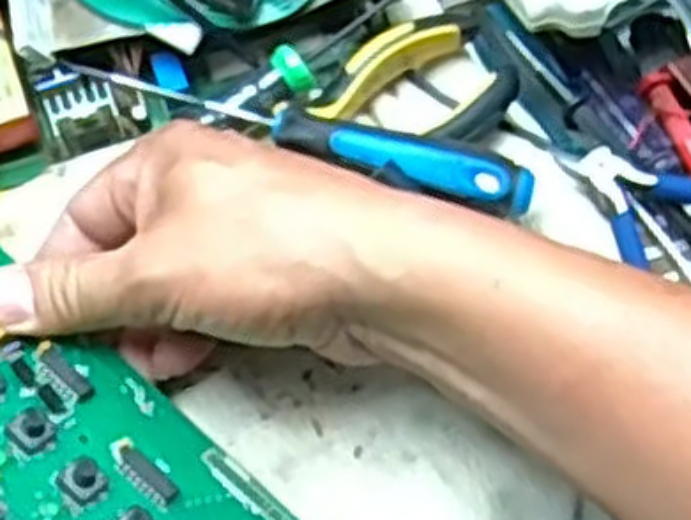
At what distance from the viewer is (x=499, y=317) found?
1.113ft

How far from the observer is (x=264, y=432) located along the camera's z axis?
41.5 cm

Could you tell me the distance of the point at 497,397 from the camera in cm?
35.1

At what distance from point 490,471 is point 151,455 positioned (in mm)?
107

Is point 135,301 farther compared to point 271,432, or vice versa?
point 271,432

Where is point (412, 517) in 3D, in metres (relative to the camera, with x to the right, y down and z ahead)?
(0.022, 0.082, 0.407)

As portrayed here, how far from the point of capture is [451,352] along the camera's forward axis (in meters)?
0.354

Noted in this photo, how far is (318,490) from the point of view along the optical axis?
409 mm

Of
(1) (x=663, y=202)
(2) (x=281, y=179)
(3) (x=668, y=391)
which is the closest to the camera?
(3) (x=668, y=391)

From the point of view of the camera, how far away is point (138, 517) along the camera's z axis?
1.213 feet

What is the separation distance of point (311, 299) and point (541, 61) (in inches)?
6.49

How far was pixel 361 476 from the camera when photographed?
1.348ft

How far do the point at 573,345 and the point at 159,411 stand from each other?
14.0 cm

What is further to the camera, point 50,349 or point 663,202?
point 663,202

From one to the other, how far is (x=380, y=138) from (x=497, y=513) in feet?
0.433

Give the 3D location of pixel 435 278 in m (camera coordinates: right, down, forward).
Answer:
(0.025, 0.005, 0.346)

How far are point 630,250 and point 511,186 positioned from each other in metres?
0.050

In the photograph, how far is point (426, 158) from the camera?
43.1 centimetres

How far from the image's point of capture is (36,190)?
46.5cm

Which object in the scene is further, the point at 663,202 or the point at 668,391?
the point at 663,202

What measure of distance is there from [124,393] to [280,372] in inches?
2.22

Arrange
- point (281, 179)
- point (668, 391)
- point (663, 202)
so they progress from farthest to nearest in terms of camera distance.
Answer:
point (663, 202) > point (281, 179) > point (668, 391)

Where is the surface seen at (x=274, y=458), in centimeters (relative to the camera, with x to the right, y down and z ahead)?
(-2.3, 6.4, 41.2)
